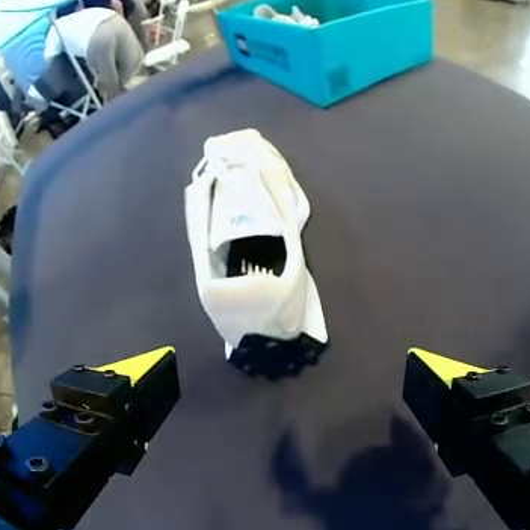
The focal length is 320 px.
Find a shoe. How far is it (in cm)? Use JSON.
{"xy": [246, 206], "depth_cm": 26.4}
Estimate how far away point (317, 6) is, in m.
0.691
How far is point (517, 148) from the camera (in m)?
0.364
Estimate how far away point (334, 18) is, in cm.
69.2
